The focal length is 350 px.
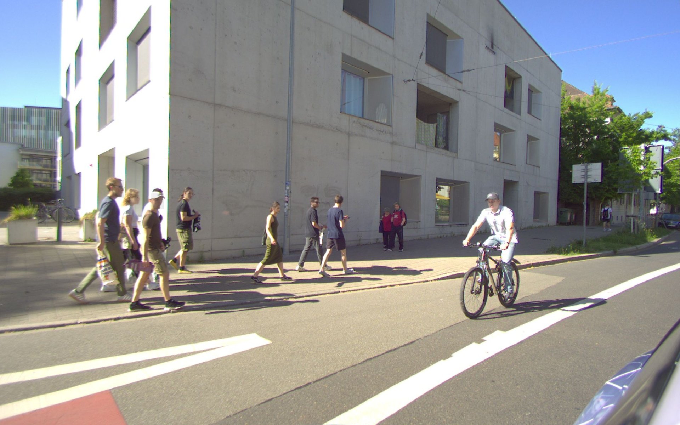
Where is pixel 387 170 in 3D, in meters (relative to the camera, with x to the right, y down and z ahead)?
(2.02, -1.42, 13.63)

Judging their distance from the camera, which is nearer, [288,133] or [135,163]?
[288,133]

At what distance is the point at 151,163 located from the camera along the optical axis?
358 inches

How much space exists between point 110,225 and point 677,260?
1599cm

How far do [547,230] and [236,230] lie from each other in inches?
796

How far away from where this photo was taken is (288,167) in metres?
9.99

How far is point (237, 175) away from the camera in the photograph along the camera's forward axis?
9313 mm

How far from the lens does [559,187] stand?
2804 cm

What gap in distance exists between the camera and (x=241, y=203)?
30.9 ft

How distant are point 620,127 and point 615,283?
96.6 ft

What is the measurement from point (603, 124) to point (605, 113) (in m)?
3.03

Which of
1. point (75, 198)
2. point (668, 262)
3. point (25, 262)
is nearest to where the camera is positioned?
point (25, 262)

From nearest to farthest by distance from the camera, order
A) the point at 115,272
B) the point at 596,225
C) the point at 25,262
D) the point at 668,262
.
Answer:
1. the point at 115,272
2. the point at 25,262
3. the point at 668,262
4. the point at 596,225

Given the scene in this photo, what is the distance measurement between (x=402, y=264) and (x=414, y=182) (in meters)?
6.47

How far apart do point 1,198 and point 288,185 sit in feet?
94.5

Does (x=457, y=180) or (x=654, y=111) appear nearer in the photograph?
(x=457, y=180)

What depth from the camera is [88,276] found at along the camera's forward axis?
5455mm

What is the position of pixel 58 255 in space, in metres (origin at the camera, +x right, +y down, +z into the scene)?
(-6.68, 1.08, 8.49)

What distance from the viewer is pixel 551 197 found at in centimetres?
2691

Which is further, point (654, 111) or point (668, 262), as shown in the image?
point (654, 111)

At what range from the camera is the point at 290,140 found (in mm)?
10010

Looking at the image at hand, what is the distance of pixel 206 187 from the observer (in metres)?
8.75

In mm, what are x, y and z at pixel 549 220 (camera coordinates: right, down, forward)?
(16193, 914, 26666)
